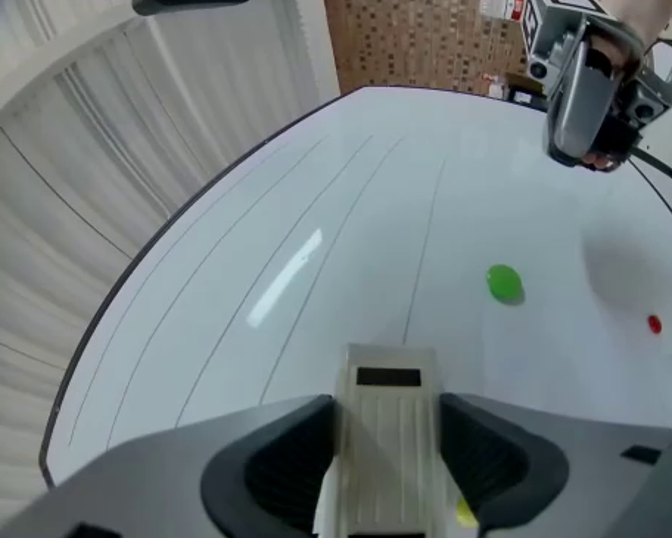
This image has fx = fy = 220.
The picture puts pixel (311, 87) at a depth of 1994 millimetres.
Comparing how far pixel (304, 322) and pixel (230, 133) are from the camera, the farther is pixel (230, 133).
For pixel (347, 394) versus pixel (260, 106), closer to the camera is pixel (347, 394).
